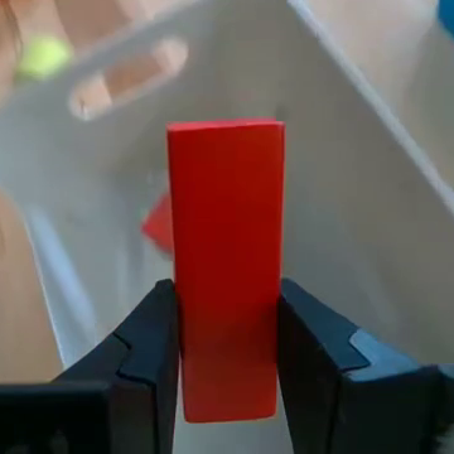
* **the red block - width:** 23 mm
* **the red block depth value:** 89 mm
